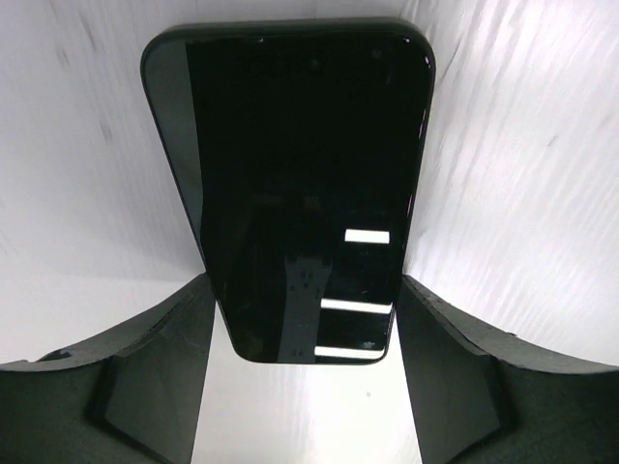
- Judging by the image, how wide do you think the glossy black phone is?
- approx. 0.069 m
- What is the distance between the camera and the glossy black phone?
- approx. 0.097 m
